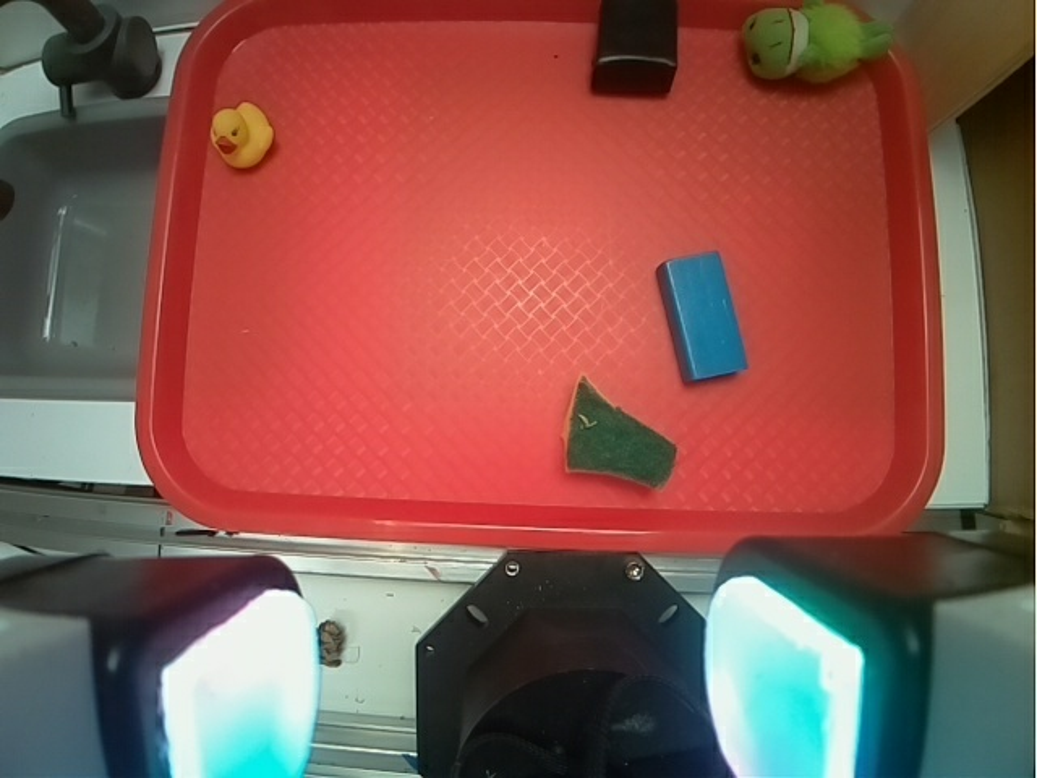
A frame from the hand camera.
Could you tell me the width of the blue block? Report lengths in centimeters. 3.2 cm.
At what distance from the camera does the blue block appear? Report lengths in centimeters. 26.2 cm.
